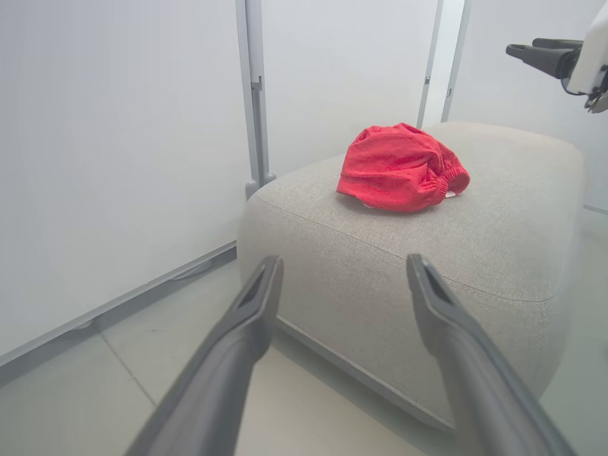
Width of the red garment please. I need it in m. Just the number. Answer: 0.122
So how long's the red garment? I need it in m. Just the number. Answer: 0.193
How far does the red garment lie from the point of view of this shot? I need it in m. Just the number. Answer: 0.447
